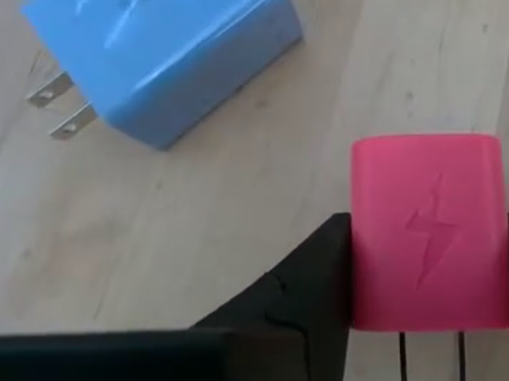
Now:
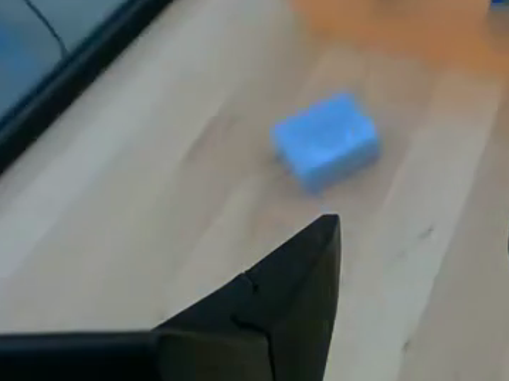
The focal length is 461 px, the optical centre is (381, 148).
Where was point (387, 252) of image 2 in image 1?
hidden
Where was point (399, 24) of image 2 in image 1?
out of view
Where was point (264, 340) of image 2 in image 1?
on the gripper
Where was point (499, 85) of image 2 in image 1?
out of view
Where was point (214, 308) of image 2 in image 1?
on the gripper
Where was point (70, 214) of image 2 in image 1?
out of view
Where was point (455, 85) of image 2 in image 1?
out of view
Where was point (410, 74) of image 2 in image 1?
out of view
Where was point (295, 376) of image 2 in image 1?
on the gripper
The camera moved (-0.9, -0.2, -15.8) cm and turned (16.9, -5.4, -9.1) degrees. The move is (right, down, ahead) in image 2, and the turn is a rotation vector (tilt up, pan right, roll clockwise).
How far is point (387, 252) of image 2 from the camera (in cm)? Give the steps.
Same point in image 1: hidden, so can't triangulate
Estimated depth ≈ 28.2 cm
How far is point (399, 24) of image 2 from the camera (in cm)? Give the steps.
Same point in image 1: out of view, so can't triangulate
Estimated depth ≈ 32.5 cm
